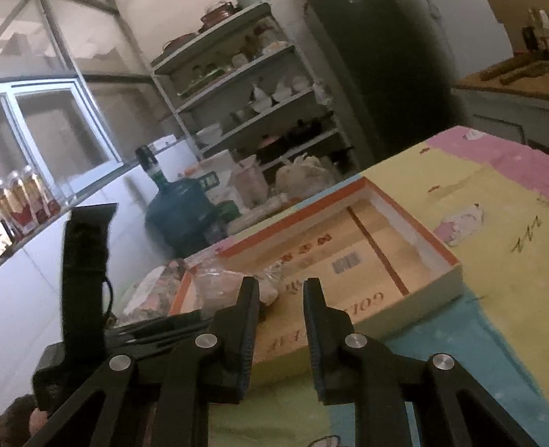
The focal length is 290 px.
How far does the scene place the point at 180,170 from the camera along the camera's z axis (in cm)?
165.4

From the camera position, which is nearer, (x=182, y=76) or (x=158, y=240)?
(x=158, y=240)

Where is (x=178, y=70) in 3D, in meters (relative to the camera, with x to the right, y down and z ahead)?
(-0.798, -1.245, 2.019)

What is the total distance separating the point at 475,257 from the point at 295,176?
1.001 meters

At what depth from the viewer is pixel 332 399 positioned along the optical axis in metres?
0.067

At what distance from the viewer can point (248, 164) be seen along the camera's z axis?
5.053 ft

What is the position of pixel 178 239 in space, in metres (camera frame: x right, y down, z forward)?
(-0.398, 0.071, 1.147)

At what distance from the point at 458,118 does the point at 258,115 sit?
1.476 m

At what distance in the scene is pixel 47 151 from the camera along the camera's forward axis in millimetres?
821

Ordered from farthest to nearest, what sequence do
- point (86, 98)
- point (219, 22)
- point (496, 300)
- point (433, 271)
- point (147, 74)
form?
point (147, 74) → point (219, 22) → point (86, 98) → point (433, 271) → point (496, 300)

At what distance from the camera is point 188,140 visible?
1922 millimetres

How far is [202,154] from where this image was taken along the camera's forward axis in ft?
6.471

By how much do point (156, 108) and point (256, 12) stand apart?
1092mm

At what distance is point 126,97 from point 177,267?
1.841 m

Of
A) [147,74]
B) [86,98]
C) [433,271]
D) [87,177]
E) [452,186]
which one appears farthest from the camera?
[147,74]

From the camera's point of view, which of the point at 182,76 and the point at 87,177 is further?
the point at 182,76

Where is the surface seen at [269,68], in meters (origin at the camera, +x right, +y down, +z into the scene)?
(-0.047, -1.184, 1.971)

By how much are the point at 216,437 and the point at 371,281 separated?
0.194 m

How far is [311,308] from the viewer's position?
9.5cm

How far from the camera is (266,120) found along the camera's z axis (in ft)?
6.951

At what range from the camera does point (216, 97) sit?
2.086 metres

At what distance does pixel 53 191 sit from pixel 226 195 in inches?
34.25

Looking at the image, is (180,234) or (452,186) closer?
(452,186)
